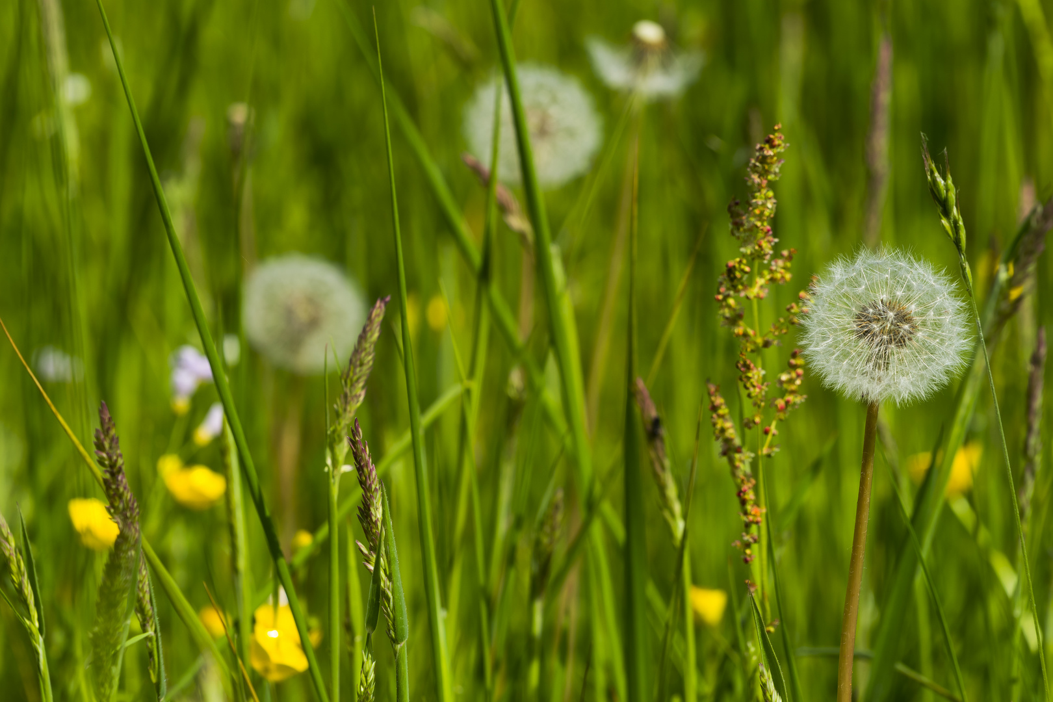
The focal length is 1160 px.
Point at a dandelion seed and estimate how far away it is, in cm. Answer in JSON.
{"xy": [886, 327], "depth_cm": 32.0}
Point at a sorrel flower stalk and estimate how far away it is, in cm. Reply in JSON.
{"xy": [754, 340], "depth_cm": 30.9}
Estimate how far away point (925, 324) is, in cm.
31.9
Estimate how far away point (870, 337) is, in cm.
32.2
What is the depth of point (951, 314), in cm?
31.7
